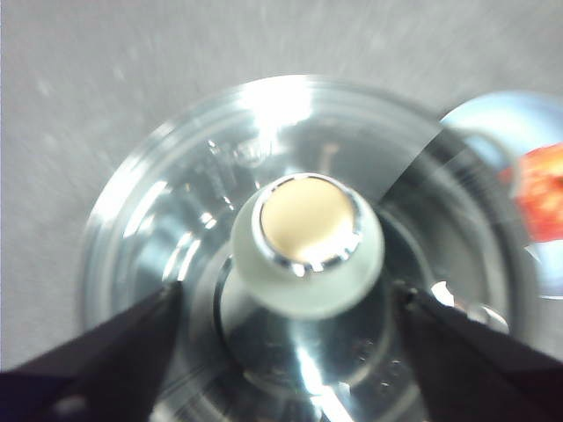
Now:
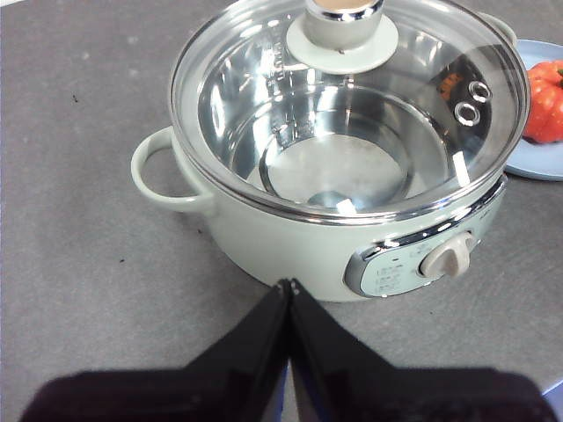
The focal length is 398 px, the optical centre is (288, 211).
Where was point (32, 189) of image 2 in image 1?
out of view
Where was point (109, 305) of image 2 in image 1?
out of view
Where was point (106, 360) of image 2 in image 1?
out of view
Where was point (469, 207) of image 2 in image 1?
out of view
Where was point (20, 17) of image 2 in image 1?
out of view
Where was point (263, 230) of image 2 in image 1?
out of view
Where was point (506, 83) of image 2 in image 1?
[510, 260]
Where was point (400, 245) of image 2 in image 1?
out of view
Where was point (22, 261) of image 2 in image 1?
out of view
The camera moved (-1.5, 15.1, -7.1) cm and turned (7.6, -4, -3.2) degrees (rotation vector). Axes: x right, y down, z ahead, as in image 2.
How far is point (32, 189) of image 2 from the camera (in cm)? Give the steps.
In image 1: out of view, so can't triangulate
Depth by eye ~ 42.1 cm
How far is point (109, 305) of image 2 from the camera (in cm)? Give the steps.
In image 1: out of view, so can't triangulate
Depth by eye ~ 34.5 cm
